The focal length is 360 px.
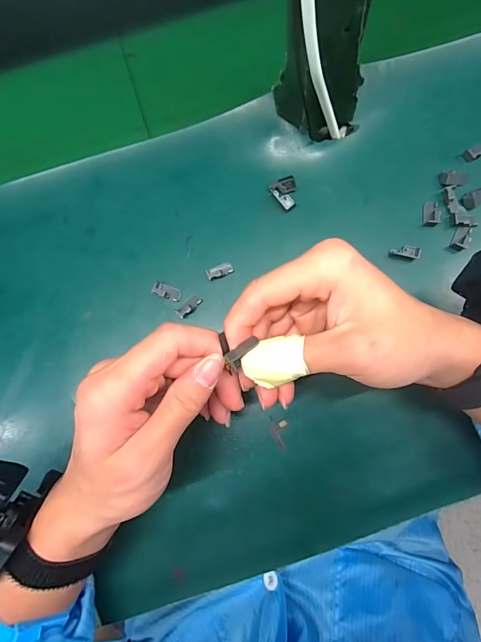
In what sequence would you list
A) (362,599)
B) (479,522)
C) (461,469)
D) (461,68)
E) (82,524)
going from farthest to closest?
(479,522) > (362,599) > (461,68) > (461,469) > (82,524)

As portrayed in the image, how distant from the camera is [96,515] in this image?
20.3cm

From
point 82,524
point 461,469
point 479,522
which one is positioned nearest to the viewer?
point 82,524

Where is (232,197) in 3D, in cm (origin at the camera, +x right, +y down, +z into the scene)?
(-0.6, -10.8, 30.4)

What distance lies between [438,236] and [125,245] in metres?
0.265

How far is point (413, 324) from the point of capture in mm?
181

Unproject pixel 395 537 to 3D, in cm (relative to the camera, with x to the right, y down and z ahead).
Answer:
(18.0, 24.7, 41.4)

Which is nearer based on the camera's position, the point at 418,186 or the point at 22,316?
the point at 418,186

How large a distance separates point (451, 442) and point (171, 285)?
9.91 inches

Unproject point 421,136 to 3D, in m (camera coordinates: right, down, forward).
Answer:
(0.159, -0.162, 0.292)

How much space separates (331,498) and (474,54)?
15.58 inches

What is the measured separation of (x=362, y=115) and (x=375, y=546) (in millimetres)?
458

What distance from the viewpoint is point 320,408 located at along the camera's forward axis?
0.925 ft

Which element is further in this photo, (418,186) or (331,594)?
(331,594)

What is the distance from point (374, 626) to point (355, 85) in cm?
48.8

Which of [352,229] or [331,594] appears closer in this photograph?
[352,229]

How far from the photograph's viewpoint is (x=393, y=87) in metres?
0.292

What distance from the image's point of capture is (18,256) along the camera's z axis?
0.323m

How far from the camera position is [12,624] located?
0.227 m

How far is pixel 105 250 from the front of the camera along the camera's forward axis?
12.41 inches

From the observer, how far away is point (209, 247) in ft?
0.995

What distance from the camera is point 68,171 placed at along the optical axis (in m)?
0.318

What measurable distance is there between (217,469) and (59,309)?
0.185 meters
